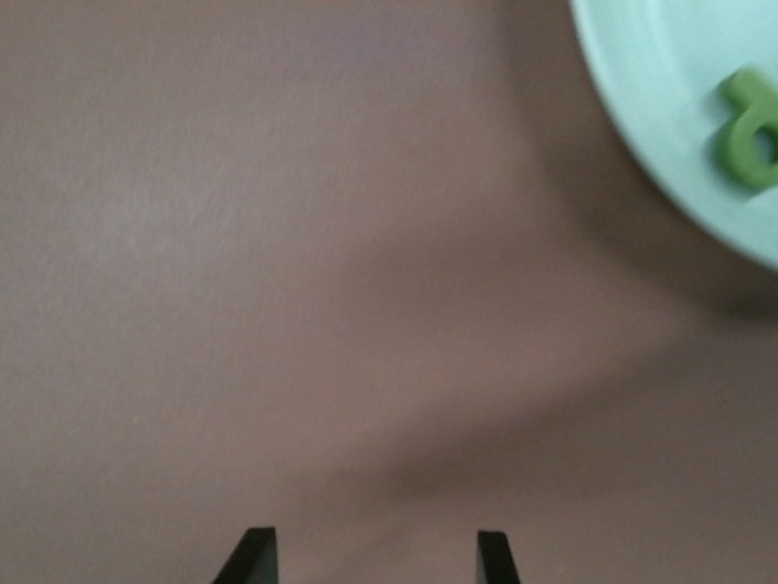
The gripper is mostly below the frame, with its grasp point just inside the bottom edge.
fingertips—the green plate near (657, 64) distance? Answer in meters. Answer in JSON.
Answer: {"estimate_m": 0.157}
